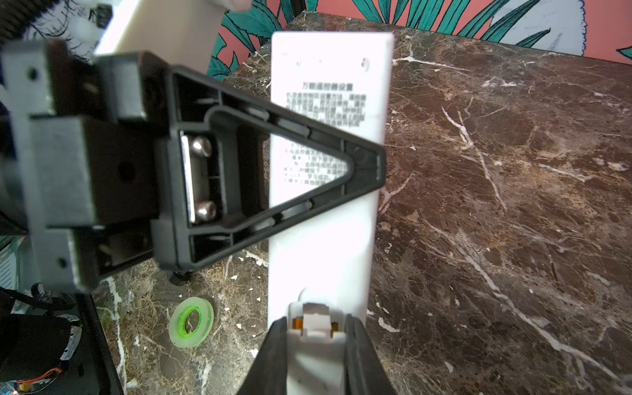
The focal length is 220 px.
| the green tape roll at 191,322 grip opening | 53 mm |
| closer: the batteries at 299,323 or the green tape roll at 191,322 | the batteries |
